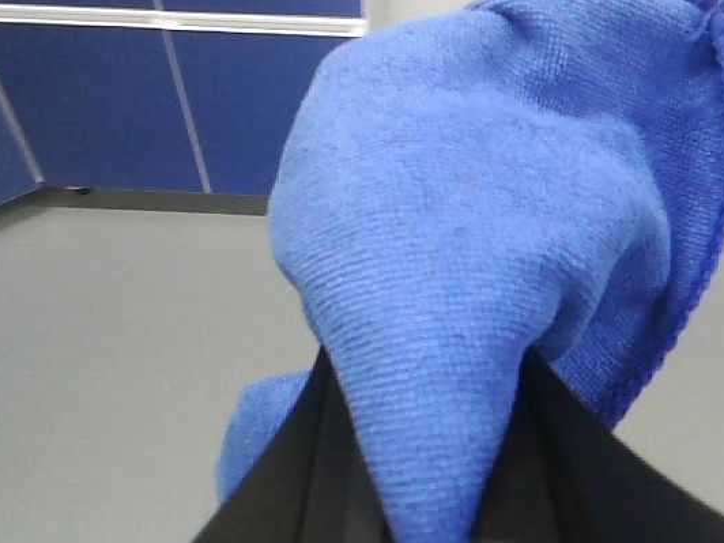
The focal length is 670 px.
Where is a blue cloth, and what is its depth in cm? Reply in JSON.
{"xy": [511, 173], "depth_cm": 11.2}
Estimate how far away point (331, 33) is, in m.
1.283
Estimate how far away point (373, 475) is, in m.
0.080
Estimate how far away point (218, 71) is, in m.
1.357
